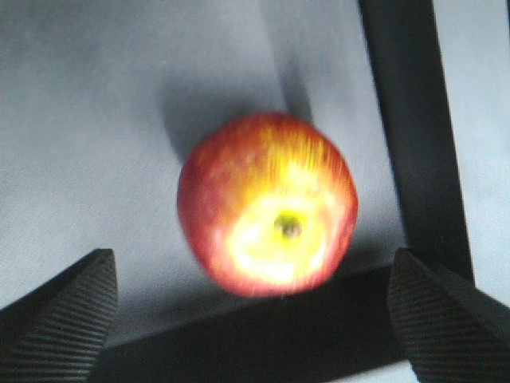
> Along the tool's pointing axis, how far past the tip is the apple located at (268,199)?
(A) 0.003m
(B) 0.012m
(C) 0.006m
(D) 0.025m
(D) 0.025m
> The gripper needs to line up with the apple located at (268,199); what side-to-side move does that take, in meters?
0.003m to the right
